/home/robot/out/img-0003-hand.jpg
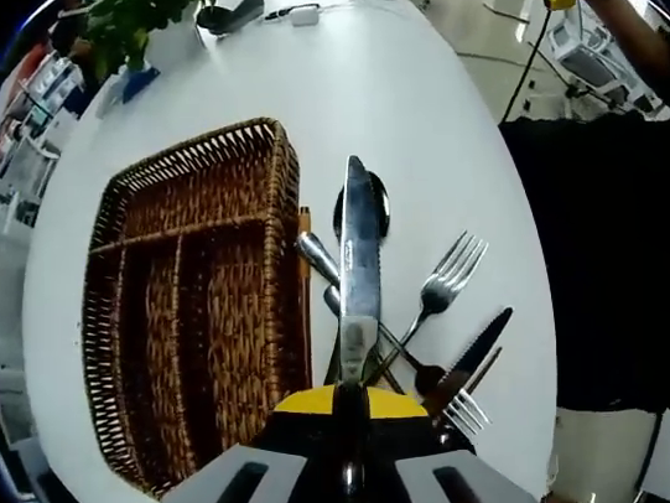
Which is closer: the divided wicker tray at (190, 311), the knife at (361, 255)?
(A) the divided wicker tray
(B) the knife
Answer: B
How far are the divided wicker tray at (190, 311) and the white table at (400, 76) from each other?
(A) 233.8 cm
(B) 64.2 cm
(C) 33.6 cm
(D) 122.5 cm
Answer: C
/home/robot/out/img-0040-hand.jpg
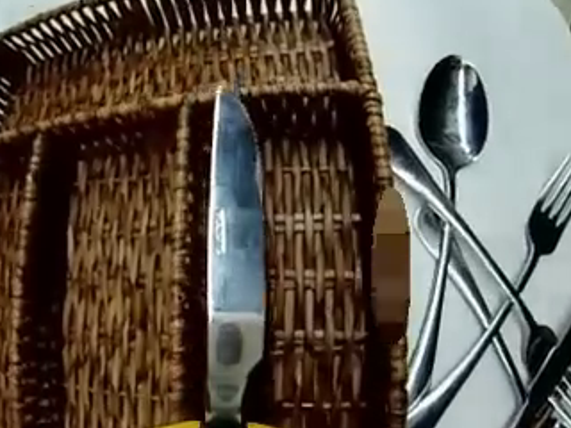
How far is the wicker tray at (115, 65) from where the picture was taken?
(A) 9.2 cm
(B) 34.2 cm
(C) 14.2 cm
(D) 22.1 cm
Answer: D
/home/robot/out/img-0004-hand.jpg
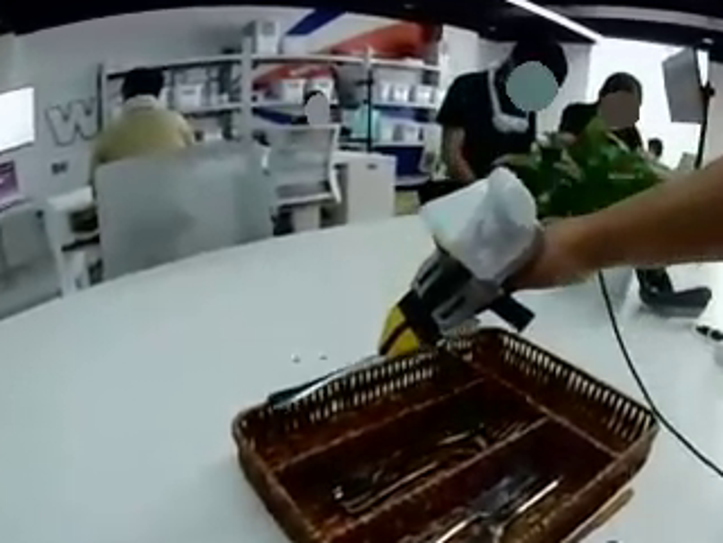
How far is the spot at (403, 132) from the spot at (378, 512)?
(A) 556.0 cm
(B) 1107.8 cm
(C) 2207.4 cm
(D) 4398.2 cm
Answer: A
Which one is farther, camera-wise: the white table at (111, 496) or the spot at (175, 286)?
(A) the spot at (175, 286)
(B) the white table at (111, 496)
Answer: A
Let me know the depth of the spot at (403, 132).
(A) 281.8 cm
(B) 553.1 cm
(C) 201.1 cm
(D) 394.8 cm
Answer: B
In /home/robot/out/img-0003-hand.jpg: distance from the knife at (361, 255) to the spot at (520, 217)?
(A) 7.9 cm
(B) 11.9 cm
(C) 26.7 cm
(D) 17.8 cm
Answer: D
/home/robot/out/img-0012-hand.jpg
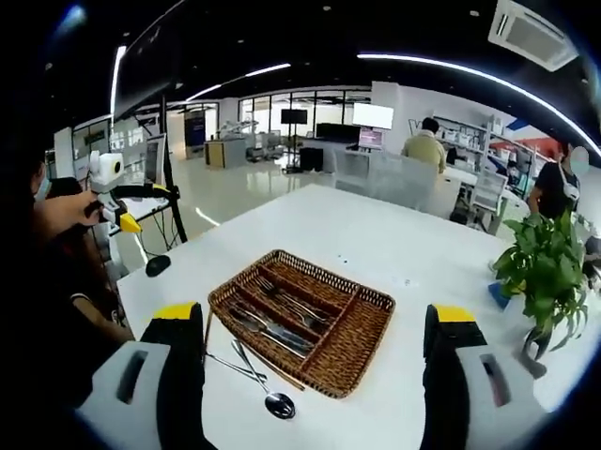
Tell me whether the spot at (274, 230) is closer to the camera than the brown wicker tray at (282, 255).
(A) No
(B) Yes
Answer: A
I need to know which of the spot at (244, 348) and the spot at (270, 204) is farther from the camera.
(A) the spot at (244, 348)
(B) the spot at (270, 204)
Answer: B
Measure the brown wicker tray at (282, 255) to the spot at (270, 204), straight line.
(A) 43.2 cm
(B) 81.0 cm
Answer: A
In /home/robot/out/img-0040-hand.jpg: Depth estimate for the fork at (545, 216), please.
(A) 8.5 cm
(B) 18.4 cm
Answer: B
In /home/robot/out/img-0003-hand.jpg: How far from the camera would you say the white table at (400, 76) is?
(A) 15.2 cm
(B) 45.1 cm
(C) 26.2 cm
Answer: C
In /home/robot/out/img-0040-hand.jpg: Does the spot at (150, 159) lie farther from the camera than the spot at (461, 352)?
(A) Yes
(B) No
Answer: A
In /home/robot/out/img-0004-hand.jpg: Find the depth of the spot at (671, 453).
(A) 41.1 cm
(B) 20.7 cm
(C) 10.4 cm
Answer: A
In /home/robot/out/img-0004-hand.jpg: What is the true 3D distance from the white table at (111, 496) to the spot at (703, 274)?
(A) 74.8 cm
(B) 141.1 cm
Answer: B
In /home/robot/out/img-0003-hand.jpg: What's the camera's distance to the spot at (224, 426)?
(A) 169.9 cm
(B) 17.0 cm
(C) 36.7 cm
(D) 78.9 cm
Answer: B
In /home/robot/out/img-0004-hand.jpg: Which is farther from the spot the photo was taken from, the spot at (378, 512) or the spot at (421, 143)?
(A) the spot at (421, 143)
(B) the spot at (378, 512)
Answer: A
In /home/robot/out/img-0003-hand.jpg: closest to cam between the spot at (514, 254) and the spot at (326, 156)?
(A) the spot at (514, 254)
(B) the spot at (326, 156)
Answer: A
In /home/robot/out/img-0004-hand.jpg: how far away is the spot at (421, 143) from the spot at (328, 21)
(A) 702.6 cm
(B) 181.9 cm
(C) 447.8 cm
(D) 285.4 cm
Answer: B
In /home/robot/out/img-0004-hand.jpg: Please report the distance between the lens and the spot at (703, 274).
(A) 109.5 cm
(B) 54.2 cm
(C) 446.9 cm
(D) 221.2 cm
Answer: A
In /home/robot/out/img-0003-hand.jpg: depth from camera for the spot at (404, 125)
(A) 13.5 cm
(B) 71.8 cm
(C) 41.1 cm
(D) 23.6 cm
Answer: D
